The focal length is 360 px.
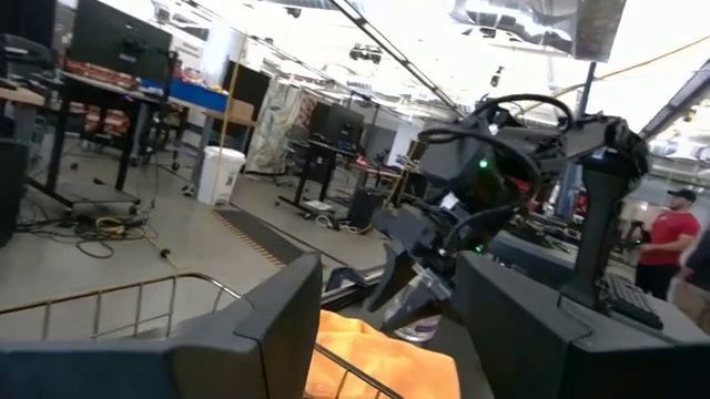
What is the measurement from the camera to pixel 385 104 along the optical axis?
18.361 ft

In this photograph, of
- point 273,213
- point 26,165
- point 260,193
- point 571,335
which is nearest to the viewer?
point 571,335

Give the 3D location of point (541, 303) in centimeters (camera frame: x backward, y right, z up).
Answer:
(-7.1, 3.6, -2.0)

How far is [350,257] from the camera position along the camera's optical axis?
3557 mm

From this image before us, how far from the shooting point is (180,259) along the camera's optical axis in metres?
2.449

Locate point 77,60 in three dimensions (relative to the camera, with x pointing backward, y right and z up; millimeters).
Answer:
(-2521, -1994, 1012)

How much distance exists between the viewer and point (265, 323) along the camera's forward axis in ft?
0.206

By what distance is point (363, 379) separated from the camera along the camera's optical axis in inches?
13.74

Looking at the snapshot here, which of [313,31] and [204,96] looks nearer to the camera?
[204,96]

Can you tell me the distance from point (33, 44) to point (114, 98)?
59.0cm

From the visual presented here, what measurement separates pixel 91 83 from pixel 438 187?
120.82 inches

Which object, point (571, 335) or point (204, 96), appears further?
point (204, 96)

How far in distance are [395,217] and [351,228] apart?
4164mm

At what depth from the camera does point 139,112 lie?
307.2 centimetres

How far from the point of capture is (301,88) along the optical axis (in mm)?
5634

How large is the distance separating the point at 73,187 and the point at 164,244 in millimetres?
1030

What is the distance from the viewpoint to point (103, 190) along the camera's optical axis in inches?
120.52
